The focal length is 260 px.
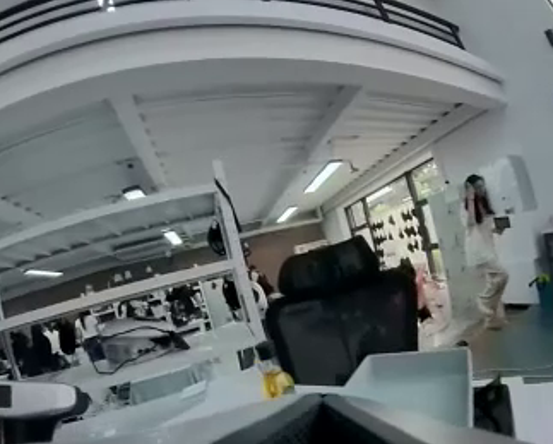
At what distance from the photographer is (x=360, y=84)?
1903mm

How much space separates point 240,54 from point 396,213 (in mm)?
4028

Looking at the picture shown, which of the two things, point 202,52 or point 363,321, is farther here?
point 202,52

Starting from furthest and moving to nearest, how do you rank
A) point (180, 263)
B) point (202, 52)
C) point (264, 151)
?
1. point (180, 263)
2. point (264, 151)
3. point (202, 52)

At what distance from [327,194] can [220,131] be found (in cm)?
270.2

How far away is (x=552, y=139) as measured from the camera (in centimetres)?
178.5

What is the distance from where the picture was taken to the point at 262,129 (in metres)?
2.809

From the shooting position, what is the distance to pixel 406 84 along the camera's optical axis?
6.366 feet

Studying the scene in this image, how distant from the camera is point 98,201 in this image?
3.322m

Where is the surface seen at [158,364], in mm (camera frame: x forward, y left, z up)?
(1166, 628, -694)

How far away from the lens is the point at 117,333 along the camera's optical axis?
1.223 m

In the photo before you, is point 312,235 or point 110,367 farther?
point 312,235

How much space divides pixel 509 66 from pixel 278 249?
14.663 ft

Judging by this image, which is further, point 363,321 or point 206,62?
point 206,62

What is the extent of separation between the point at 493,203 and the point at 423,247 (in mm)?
1864

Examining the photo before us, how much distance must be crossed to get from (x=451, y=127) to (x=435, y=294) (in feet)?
8.021

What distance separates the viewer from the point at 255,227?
192.46 inches

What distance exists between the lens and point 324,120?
107.60 inches

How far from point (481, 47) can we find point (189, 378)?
4.834 meters

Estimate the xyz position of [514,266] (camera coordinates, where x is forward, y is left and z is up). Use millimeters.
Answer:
(1986, -2465, -378)

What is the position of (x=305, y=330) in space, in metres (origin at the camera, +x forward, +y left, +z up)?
(0.767, -0.086, -0.341)

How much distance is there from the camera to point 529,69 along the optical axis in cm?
185.6

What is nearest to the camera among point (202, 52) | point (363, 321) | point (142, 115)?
point (363, 321)
